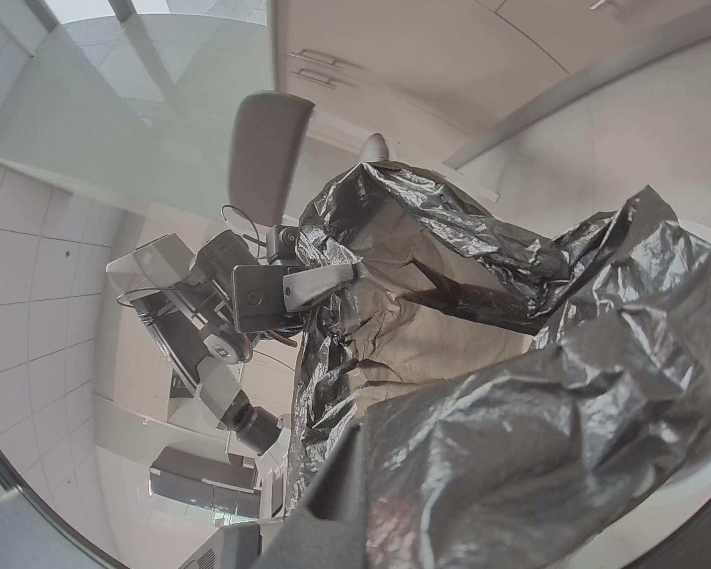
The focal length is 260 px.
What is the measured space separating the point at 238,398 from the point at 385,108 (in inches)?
34.98

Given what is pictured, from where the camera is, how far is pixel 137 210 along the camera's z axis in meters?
2.273

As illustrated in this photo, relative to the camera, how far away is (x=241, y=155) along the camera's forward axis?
0.652 m

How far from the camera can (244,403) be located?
1.486 ft

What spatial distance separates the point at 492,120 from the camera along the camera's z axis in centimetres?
61.4

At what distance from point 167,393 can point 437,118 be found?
11.069 feet

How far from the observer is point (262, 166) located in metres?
0.669

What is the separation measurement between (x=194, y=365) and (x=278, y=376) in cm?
223.0

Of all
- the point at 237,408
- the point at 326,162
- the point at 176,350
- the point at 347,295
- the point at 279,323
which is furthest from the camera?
the point at 326,162

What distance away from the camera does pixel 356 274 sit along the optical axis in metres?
0.152

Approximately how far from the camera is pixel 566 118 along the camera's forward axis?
481 millimetres

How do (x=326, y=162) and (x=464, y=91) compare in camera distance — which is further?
(x=326, y=162)

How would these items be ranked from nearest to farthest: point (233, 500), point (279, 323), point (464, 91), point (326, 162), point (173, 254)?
point (279, 323), point (173, 254), point (464, 91), point (326, 162), point (233, 500)

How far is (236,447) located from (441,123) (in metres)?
3.225

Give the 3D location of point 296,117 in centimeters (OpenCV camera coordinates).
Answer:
(-15.5, -42.5, 58.1)

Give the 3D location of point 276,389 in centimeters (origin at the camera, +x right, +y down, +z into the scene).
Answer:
(-80.2, 104.9, 242.3)

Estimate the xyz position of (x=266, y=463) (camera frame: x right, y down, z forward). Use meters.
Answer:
(-0.168, 0.331, 0.405)

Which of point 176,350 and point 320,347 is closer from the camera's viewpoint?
point 320,347

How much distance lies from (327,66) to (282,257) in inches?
27.85

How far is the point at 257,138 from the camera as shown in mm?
619

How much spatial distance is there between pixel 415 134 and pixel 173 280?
866 millimetres

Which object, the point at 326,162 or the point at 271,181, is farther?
the point at 326,162

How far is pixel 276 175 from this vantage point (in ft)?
2.239
